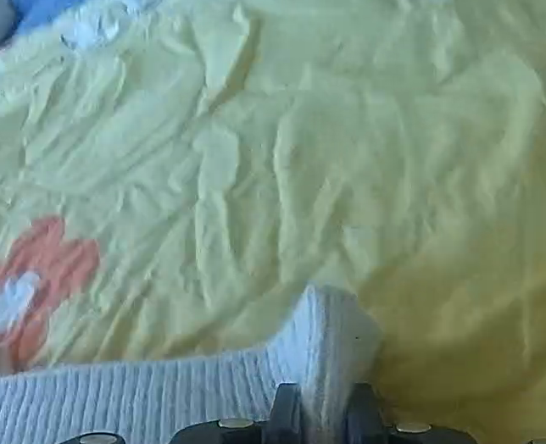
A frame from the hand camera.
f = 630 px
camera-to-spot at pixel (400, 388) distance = 156 millimetres
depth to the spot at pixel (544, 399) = 134 millimetres
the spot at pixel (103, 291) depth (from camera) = 243 millimetres
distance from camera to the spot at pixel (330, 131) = 249 millimetres
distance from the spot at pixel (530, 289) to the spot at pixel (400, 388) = 44 millimetres
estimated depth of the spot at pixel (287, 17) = 335 millimetres
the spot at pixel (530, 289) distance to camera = 157 millimetres
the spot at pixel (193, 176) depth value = 270 millimetres
